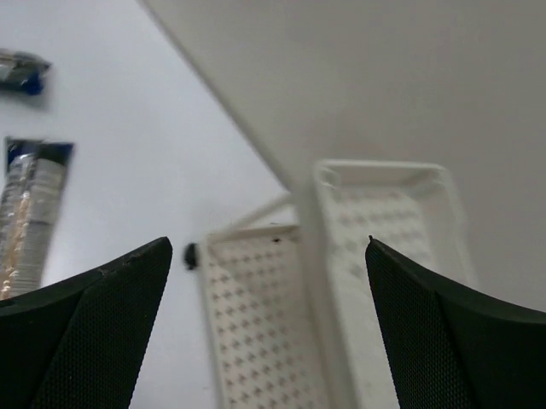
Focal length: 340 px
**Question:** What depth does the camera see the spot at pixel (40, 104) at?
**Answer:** That's 19.8 in.

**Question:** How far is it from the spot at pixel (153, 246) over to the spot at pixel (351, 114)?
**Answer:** It comes to 17.7 in.

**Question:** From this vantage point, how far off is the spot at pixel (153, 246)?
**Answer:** I'd estimate 5.2 in.

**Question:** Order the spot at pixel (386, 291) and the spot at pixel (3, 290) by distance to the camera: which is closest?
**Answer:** Should be the spot at pixel (386, 291).

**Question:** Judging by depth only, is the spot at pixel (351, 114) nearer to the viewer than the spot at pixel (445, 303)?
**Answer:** no

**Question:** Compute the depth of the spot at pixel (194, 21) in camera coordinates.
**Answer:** It's roughly 23.4 in from the lens.

